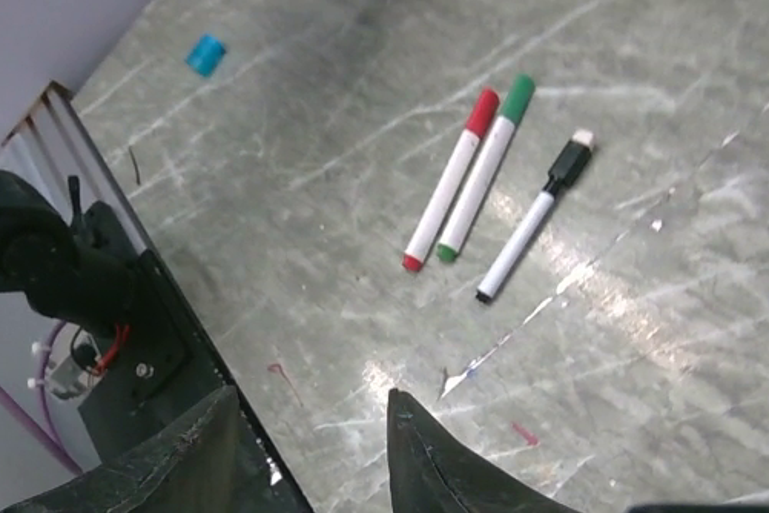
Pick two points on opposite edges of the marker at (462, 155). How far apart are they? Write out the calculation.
Physical size ≈ 12.4 cm
Opposite edges: (408, 270), (493, 91)
Size in pixels = √((493 - 408)² + (270 - 91)²) = 198 px
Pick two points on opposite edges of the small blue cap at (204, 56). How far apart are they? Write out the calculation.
Physical size ≈ 3.1 cm
Opposite edges: (195, 71), (215, 41)
Size in pixels = √((215 - 195)² + (71 - 41)²) = 36 px
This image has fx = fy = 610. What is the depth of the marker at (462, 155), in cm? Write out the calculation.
Depth = focal length · physical size / size in pixels = 610 · 12.4 / 198 = 38.2 cm
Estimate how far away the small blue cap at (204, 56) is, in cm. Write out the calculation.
Depth = focal length · physical size / size in pixels = 610 · 3.1 / 36 = 52.5 cm
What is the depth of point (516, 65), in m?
0.38
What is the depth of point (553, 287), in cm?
33.6
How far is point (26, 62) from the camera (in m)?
0.61
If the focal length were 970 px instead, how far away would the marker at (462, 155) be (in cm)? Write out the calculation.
Depth = focal length · physical size / size in pixels = 970 · 12.4 / 198 = 60.7 cm
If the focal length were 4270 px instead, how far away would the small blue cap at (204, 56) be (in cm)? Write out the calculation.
Depth = focal length · physical size / size in pixels = 4270 · 3.1 / 36 = 367.7 cm
